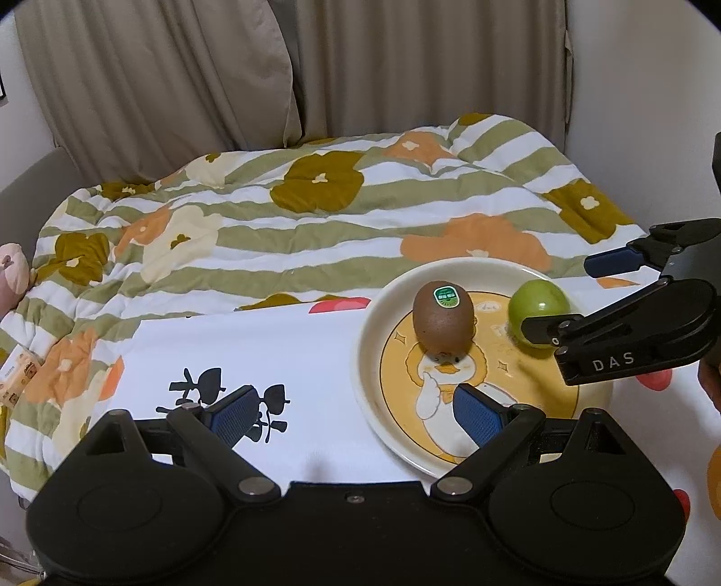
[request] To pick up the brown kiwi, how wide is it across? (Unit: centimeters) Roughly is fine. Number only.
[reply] 5
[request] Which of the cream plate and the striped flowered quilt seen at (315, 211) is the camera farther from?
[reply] striped flowered quilt
